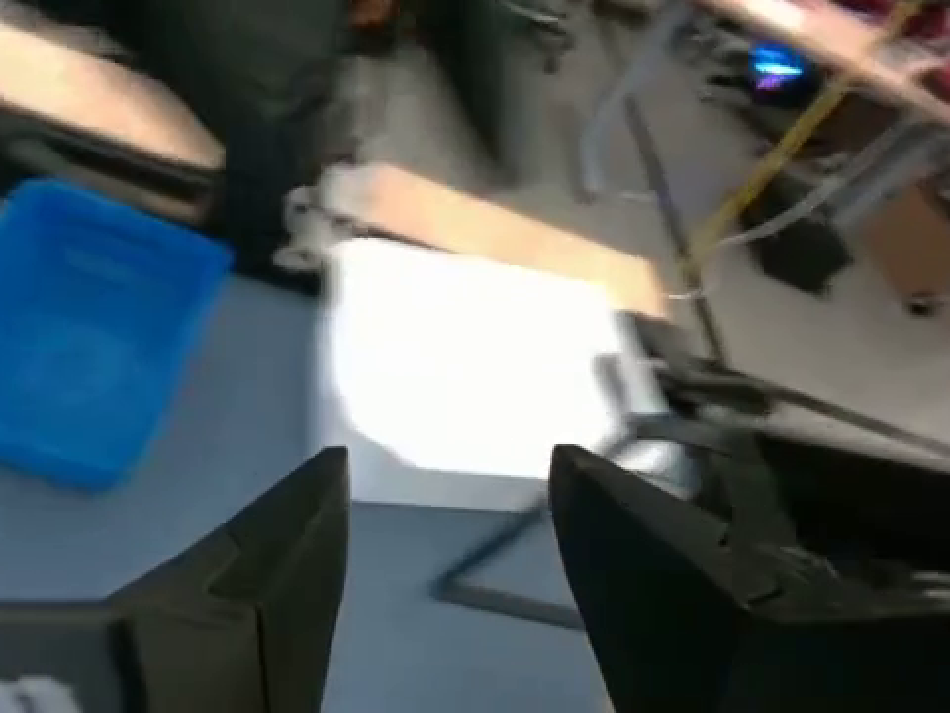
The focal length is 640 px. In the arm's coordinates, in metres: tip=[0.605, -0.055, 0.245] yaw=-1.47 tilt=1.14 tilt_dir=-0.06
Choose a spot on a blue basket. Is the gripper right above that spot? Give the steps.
Blue basket: at (24, 367)
Spot straight below the gripper: below the image
Error right in the image ~ -0.142 m
Error up in the image ~ 0.170 m
Image right, in the arm's axes = (cos(yaw), sin(yaw)) = (cos(-1.47), sin(-1.47)) = (0.101, -0.995)
Image up, in the arm's axes = (-sin(yaw), cos(yaw)) = (0.995, 0.101)
Move = error right * image right + error up * image up = -0.142 * (0.101, -0.995) + 0.170 * (0.995, 0.101) = (0.155, 0.158) m
Target = tip + move = (0.605, -0.055) + (0.155, 0.158) = (0.760, 0.103) m
Distance to move = sqrt(0.155**2 + 0.158**2) = 0.221 m
Lined up (within 0.02 m)? 0.221 >= 0.02, so no
